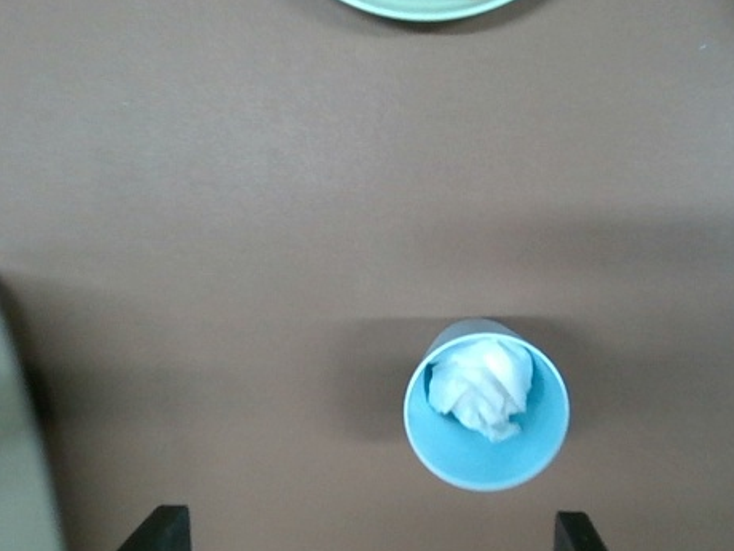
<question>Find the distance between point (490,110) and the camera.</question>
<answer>Point (490,110) appears at a camera distance of 34.2 cm.</answer>
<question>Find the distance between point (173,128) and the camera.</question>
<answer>Point (173,128) appears at a camera distance of 36.2 cm.</answer>
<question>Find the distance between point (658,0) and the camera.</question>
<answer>Point (658,0) appears at a camera distance of 32.5 cm.</answer>
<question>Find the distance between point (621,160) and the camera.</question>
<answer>Point (621,160) appears at a camera distance of 33.8 cm.</answer>
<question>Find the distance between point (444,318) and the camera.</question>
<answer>Point (444,318) appears at a camera distance of 36.2 cm.</answer>
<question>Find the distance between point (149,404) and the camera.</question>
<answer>Point (149,404) appears at a camera distance of 38.8 cm.</answer>
